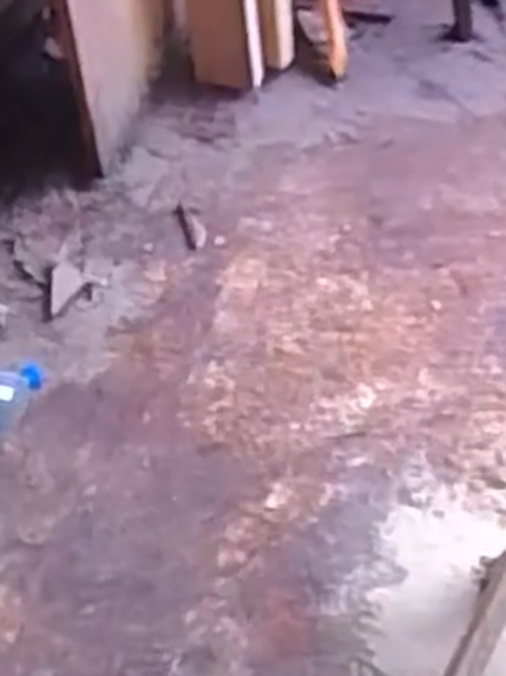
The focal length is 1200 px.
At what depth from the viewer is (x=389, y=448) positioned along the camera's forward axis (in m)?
1.56

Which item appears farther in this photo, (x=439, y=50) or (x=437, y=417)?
(x=439, y=50)

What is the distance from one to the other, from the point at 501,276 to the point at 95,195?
585 mm

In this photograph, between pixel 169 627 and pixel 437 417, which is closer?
pixel 169 627

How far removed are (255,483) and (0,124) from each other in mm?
674

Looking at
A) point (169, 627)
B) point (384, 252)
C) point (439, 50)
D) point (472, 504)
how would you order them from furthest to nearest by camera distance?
point (439, 50), point (384, 252), point (472, 504), point (169, 627)

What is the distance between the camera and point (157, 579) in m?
1.43

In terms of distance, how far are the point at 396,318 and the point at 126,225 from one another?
392 mm

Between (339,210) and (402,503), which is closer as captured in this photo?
(402,503)

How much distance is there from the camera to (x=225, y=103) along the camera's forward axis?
1771mm

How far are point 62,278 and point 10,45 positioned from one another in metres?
0.39

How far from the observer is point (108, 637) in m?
1.39

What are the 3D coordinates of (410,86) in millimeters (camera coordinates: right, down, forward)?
(244, -389, 1888)

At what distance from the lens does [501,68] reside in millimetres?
1925

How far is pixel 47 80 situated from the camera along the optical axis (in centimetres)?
178.3

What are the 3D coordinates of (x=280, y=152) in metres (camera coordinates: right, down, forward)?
(0.039, -0.273, 1.787)

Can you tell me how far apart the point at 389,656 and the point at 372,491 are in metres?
0.21

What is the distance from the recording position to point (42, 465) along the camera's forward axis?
4.843 ft

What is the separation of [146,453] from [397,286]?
43.1cm

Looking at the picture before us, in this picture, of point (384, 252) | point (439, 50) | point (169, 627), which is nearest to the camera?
point (169, 627)

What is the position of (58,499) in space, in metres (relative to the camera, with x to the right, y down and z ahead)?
(-0.240, 0.200, 1.463)

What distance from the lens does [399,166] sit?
1.79 meters

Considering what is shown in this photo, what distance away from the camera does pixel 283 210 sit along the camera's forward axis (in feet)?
5.70
